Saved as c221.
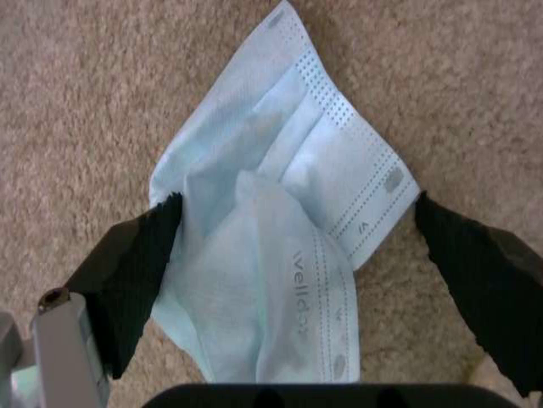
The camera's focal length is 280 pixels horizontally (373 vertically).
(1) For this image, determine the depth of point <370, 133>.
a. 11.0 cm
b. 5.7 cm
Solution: a
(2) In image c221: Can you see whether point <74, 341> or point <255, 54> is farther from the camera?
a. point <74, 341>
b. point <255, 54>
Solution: b
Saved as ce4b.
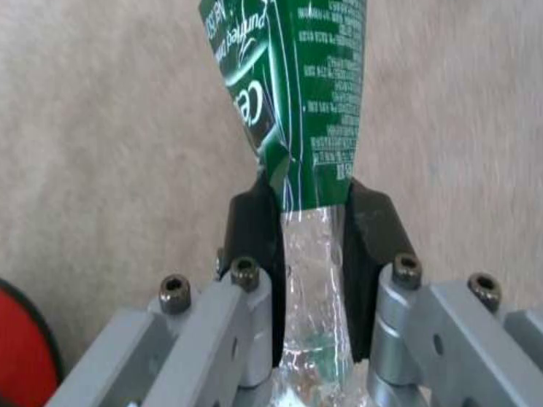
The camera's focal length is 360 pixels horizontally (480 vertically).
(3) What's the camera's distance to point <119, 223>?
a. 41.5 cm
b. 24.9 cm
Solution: a
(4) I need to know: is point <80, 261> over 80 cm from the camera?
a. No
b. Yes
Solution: a
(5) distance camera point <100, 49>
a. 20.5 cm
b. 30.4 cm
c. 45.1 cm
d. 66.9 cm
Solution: c
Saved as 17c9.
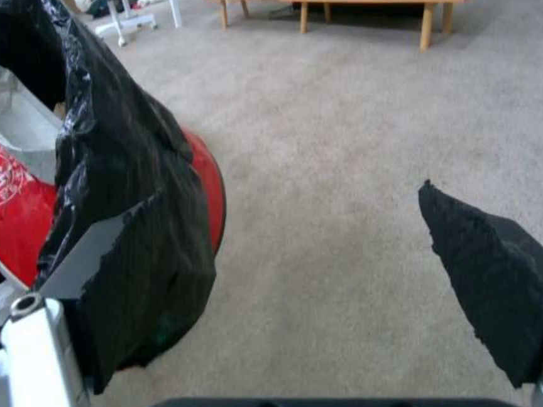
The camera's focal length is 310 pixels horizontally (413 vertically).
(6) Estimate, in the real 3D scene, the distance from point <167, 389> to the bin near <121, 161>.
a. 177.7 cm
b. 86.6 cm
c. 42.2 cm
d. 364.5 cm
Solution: c
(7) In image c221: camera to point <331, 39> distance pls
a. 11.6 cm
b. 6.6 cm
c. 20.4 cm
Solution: a
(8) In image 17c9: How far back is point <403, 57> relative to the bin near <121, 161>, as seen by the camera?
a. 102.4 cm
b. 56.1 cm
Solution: a
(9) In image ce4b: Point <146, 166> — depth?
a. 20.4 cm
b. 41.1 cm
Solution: b
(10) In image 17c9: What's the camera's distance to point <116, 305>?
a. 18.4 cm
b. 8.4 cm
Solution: b
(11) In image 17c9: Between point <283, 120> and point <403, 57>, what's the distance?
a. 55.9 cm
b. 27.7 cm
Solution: a
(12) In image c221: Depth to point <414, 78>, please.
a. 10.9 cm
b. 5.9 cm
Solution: a
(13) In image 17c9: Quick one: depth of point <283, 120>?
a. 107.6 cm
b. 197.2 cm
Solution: a
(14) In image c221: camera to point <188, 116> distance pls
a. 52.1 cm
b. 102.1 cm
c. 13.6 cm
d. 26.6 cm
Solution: c
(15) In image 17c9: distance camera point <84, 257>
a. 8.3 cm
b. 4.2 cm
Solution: a
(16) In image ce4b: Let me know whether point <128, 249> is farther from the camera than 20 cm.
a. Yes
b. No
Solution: a
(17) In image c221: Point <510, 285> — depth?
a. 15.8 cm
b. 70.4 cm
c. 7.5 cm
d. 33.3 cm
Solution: c
